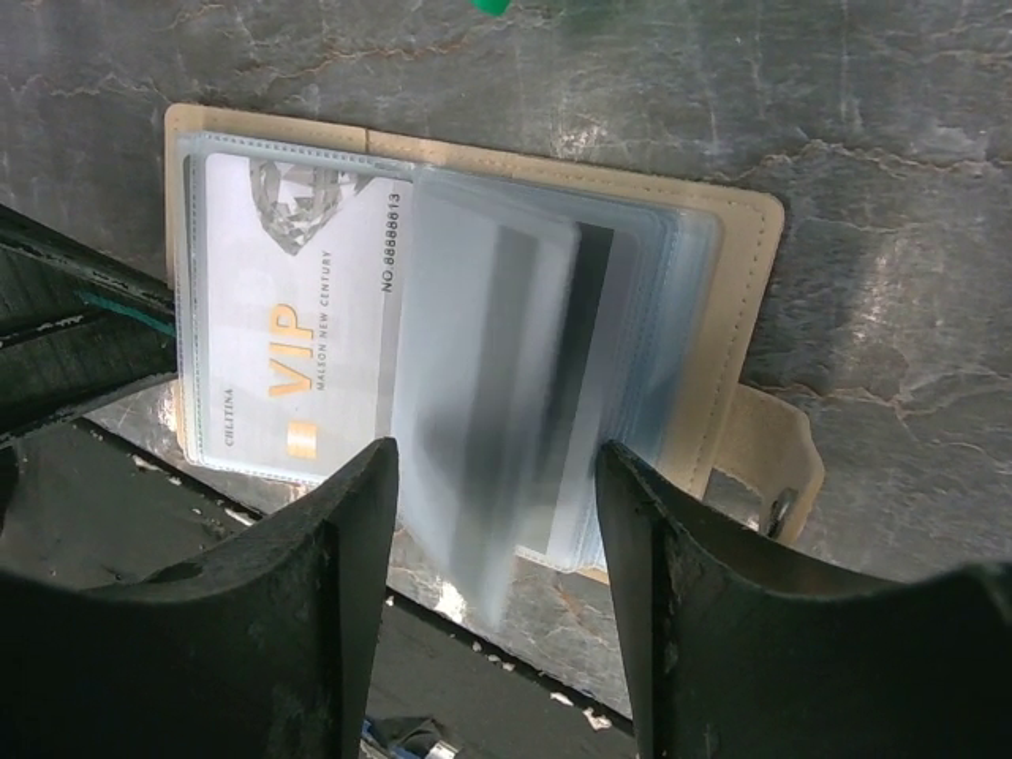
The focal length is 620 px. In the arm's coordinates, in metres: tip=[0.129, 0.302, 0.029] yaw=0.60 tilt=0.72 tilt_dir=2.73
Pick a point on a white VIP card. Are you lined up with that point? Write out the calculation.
White VIP card: at (302, 339)
Going straight down, the gripper lands at: (494, 454)
Error right in the image ≈ -0.057 m
Error up in the image ≈ 0.023 m
Image right, in the arm's axes = (cos(yaw), sin(yaw)) = (cos(0.60), sin(0.60)) = (0.825, 0.565)
Image up, in the arm's axes = (-sin(yaw), cos(yaw)) = (-0.565, 0.825)
Move = error right · image right + error up · image up = -0.057 · (0.825, 0.565) + 0.023 · (-0.565, 0.825) = (-0.060, -0.013) m
New position = tip + move = (0.129, 0.302) + (-0.060, -0.013) = (0.069, 0.289) m
Length of the move = √((-0.060)² + (-0.013)²) = 0.061 m
Lined up (within 0.02 m)? 0.061 ≥ 0.02, so no
